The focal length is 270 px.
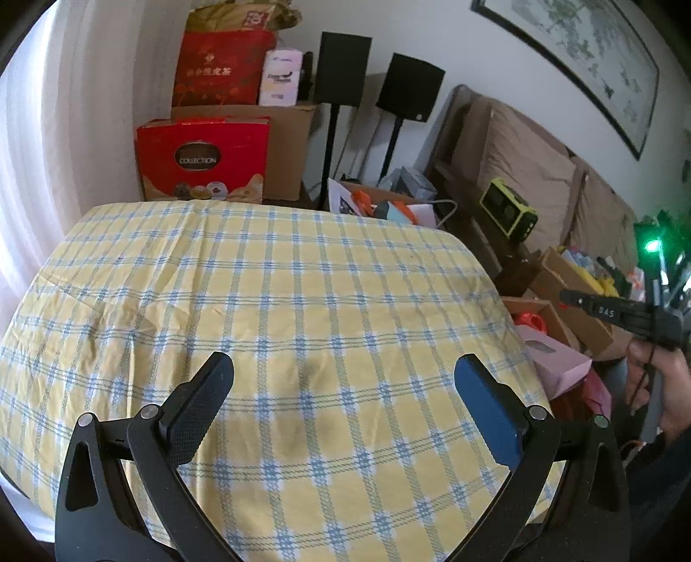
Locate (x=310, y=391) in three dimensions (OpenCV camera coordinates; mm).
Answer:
(-22, 78, 172)

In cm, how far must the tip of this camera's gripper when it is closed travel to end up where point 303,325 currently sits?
8.7

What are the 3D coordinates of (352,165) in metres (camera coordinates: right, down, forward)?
(0.040, -0.466, 1.038)

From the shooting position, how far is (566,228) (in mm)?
917

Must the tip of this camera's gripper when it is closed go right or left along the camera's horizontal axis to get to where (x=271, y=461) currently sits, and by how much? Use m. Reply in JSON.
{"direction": "left", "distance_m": 0.043}

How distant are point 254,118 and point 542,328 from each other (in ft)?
2.55

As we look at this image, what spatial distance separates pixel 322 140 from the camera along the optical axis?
0.92m

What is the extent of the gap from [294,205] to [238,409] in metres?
0.63

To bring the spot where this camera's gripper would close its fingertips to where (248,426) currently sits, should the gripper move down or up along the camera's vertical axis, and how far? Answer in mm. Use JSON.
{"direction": "down", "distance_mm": 59}

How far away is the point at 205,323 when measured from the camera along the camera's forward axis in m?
0.19

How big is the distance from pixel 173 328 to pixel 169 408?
0.14 meters

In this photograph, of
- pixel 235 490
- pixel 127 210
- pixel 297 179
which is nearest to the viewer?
pixel 235 490

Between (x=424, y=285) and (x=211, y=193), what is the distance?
53.0cm

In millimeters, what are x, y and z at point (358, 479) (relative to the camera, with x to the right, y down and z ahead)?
(10, 124, 130)

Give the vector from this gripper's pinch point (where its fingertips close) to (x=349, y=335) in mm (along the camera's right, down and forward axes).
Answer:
(5, 12, 83)

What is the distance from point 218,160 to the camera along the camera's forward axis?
50.5 cm

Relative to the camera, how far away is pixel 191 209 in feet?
0.96

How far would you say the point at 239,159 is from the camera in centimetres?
51.7

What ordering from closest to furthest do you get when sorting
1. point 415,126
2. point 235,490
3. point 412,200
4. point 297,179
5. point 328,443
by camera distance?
point 235,490, point 328,443, point 297,179, point 412,200, point 415,126

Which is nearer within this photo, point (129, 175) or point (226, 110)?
point (129, 175)

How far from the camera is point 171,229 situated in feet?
0.85

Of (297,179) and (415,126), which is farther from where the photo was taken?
(415,126)

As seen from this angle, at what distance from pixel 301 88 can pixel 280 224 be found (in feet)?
2.01

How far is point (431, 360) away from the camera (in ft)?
0.69

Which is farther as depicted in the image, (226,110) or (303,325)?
(226,110)

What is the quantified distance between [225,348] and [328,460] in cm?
10.8

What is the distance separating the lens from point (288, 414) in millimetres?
155
